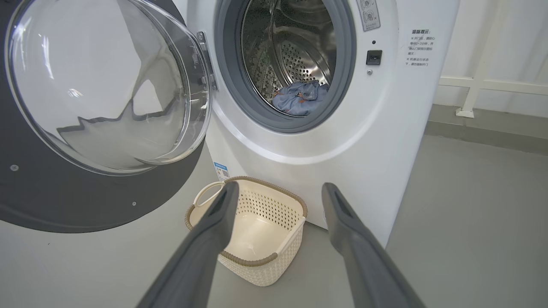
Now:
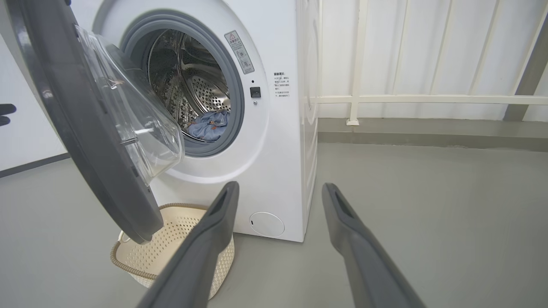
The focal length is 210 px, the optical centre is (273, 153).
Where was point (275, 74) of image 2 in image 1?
[413, 32]
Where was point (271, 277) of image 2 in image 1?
[343, 281]
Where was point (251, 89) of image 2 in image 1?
[369, 53]
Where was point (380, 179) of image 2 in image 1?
[497, 193]
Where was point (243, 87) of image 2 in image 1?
[357, 50]
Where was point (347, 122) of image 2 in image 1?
[458, 112]
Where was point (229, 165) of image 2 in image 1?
[315, 146]
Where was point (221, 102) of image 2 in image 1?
[309, 72]
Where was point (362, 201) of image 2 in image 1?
[469, 217]
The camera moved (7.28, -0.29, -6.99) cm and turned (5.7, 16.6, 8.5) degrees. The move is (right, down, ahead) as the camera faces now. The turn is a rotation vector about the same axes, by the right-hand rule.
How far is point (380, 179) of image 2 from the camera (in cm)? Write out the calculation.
In image 1: (497, 193)
Lens distortion: too large to triangulate
Estimated depth ≈ 85.8 cm
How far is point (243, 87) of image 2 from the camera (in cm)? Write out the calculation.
In image 1: (357, 50)
Lens distortion: small
Without the rotation = (357, 50) rotated by (-5.7, -16.6, -8.5) degrees = (278, 74)
Parallax in x = 278 - 243 = 35 px
Pixels from centre = 278 - 273 = 5 px
Depth = (focal length * move right - pixels from centre * move ahead) / parallax = (210 * 7.28 - 5 * (-6.99)) / 35 = (1528.8 - (-34.95)) / 35 = 1563.75 / 35 = 44.7 cm
